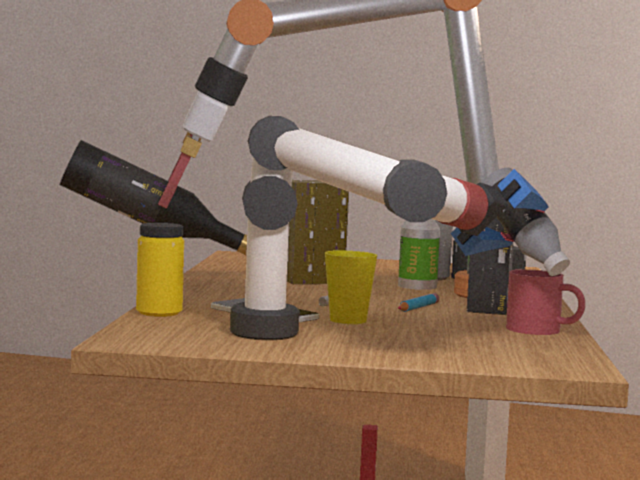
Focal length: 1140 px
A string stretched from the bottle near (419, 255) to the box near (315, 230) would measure 0.6 ft.
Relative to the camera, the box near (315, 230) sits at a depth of 6.0 ft.
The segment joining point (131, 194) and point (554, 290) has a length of 2.1 ft.
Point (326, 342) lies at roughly 4.6 ft from the camera.
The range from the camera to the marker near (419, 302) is 5.4 ft.
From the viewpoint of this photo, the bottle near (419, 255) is 6.0 ft away.
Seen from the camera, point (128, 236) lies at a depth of 17.1 ft.
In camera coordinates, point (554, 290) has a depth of 4.9 ft.
